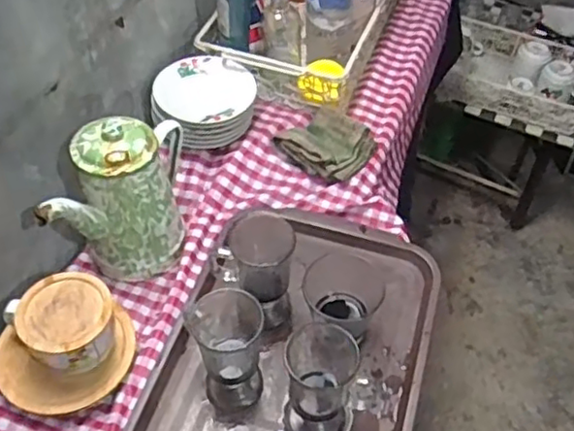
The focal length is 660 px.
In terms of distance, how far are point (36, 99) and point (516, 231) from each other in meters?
1.531

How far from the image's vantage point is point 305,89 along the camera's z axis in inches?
40.99

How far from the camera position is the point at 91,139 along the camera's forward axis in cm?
76.6

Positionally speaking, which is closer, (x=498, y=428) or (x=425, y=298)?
(x=425, y=298)

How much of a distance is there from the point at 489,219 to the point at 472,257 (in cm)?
15.6

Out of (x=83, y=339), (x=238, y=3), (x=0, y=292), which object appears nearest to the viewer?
(x=83, y=339)

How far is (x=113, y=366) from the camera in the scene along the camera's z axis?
2.549 feet

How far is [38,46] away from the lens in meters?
0.746

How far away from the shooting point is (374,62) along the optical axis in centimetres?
115.2

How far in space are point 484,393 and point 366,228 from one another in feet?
2.848

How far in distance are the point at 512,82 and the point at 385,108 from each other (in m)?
0.661

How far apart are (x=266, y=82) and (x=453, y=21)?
50.6cm

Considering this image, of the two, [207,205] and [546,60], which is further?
[546,60]

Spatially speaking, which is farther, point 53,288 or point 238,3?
point 238,3

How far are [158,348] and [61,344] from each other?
0.131 meters

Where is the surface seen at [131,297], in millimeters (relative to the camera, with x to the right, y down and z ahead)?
(-206, 109, 881)

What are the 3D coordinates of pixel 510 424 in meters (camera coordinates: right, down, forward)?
(0.531, 0.496, 1.542)

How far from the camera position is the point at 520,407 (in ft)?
5.171

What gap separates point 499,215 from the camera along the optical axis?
1.962 m

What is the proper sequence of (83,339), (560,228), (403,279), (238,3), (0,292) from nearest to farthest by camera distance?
(83,339) < (0,292) < (403,279) < (238,3) < (560,228)

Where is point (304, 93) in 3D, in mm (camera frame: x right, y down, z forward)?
(29, -194, 1045)

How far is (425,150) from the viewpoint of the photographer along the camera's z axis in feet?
6.448

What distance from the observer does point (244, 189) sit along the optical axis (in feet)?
3.184
